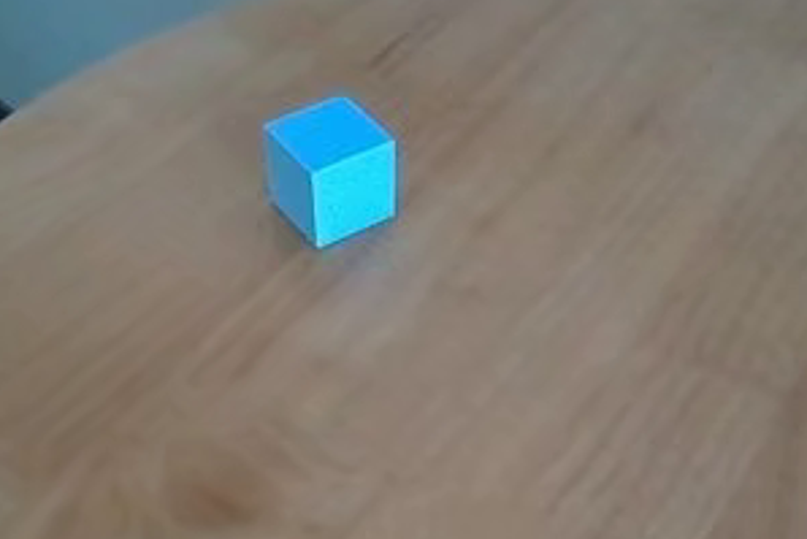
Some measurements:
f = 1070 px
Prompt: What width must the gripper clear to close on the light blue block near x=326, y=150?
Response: 43 mm

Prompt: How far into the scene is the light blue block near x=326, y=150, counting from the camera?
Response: 325 mm

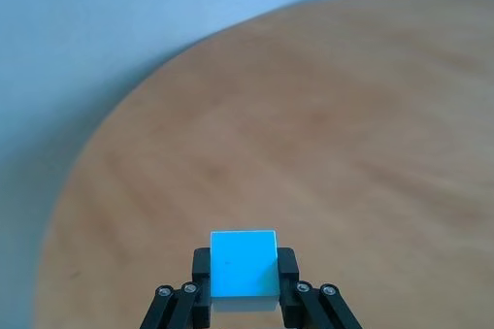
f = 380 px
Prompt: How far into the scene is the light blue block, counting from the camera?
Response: 159 mm

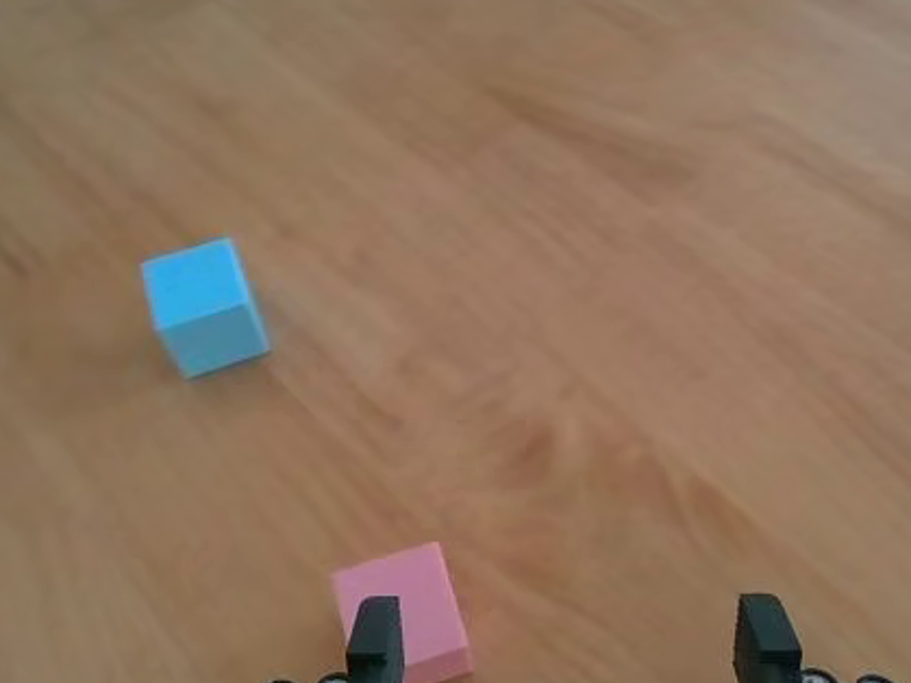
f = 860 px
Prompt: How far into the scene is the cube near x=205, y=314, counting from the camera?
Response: 275 mm

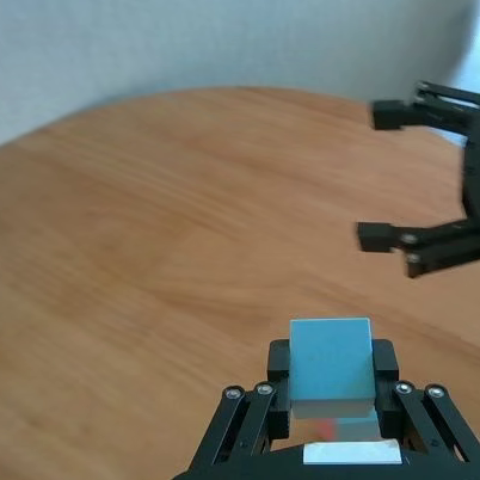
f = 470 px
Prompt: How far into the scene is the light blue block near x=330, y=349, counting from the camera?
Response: 161 mm

